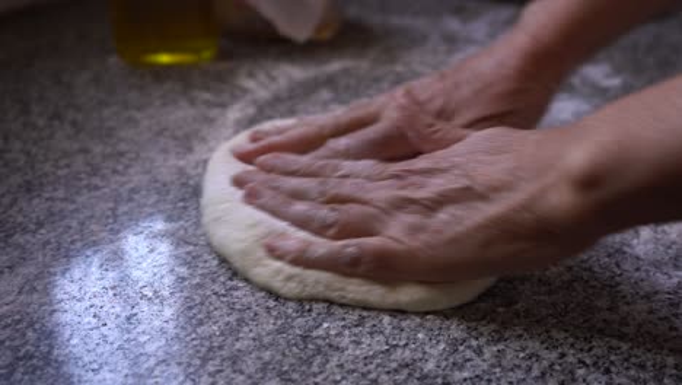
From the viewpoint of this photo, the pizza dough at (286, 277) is 52.4cm away.
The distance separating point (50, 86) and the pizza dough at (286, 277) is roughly 28.9cm.
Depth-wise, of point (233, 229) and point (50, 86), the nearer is point (233, 229).
